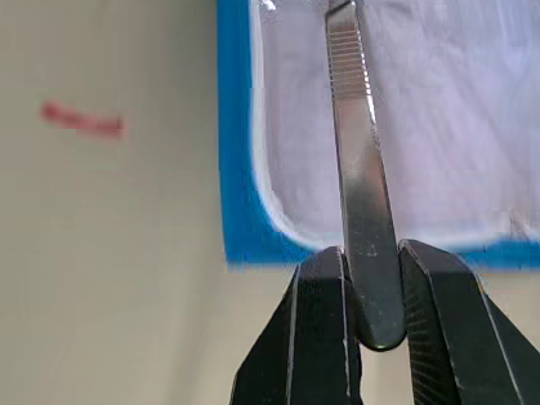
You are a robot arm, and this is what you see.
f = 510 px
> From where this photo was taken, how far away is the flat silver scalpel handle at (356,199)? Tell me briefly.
Somewhere near 10.6cm.
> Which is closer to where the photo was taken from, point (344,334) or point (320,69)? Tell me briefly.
Point (344,334), I think.
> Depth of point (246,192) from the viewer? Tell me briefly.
Point (246,192) sits about 13.3cm away.
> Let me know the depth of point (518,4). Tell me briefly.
Roughly 15.8cm.
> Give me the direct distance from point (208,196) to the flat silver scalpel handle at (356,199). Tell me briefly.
Roughly 4.6cm.
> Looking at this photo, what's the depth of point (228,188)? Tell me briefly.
Approximately 13.4cm.
